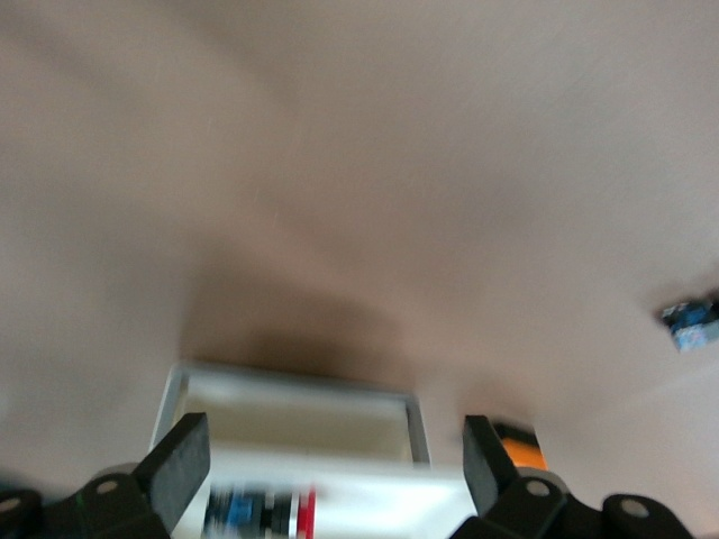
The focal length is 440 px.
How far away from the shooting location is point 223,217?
13.31 inches

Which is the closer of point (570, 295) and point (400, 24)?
point (400, 24)

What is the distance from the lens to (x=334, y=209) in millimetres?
337

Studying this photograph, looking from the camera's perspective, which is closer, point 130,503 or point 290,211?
point 130,503

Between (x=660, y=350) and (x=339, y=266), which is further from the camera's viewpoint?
(x=660, y=350)

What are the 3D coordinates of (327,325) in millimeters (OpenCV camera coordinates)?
(-35, 50, 431)

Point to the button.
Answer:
[270, 511]

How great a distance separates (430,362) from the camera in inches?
18.94

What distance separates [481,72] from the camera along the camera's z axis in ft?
0.89

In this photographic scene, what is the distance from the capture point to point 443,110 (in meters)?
0.29

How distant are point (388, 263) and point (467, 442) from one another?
0.795 ft

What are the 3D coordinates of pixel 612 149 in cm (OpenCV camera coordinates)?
(17.9, -8.9, 31.0)

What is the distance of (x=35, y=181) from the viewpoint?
31.0 centimetres

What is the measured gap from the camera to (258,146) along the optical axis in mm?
299

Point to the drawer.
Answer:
(302, 477)

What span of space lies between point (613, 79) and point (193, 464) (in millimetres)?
316

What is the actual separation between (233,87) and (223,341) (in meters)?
0.26

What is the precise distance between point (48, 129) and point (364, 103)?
209mm

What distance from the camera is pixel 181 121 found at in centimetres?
28.5
